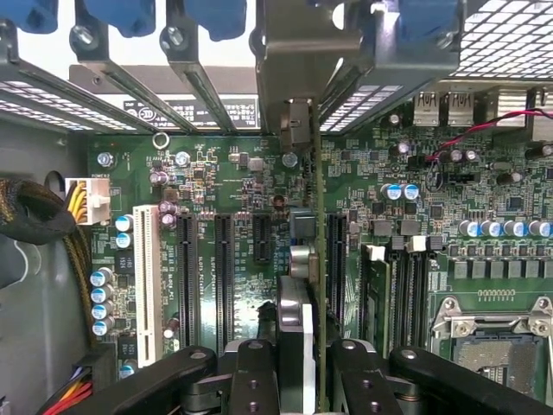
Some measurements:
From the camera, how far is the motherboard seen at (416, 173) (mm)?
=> 189 millimeters
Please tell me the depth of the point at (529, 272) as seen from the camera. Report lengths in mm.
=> 189 millimeters
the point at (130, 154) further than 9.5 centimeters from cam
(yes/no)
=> yes
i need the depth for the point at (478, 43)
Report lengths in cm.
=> 11.2 centimeters
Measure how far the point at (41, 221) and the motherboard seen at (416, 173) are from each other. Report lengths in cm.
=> 18.2 centimeters
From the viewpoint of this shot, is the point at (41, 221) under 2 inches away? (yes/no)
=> no
